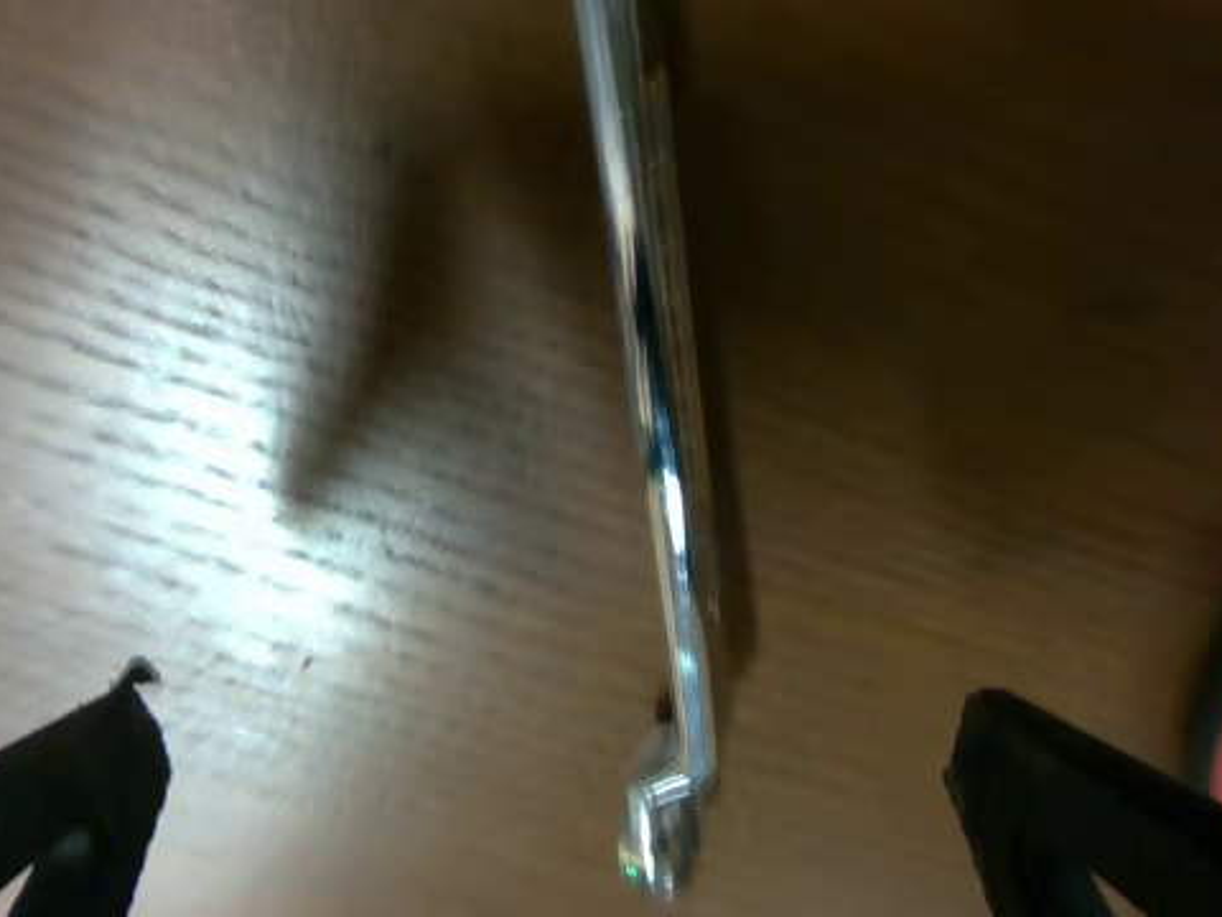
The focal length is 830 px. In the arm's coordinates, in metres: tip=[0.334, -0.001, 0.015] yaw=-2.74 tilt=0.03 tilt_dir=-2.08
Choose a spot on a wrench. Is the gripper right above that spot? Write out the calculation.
Wrench: pixel (673, 472)
Spot straight below the gripper: (544, 612)
Offset right in the picture ≈ 0.017 m
Offset up in the picture ≈ 0.023 m
Picture right, in the arm's axes = (cos(yaw), sin(yaw)) = (cos(-2.74), sin(-2.74)) = (-0.920, -0.391)
Picture up, in the arm's axes = (-sin(yaw), cos(yaw)) = (0.391, -0.920)
Move = offset right × picture right + offset up × picture up = 0.017 × (-0.920, -0.391) + 0.023 × (0.391, -0.920) = (-0.007, -0.028) m
New position = tip + move = (0.334, -0.001) + (-0.007, -0.028) = (0.327, -0.029) m
Length of the move = √((-0.007)² + (-0.028)²) = 0.029 m
Lined up (within 0.02 m)? 0.029 ≥ 0.02, so no
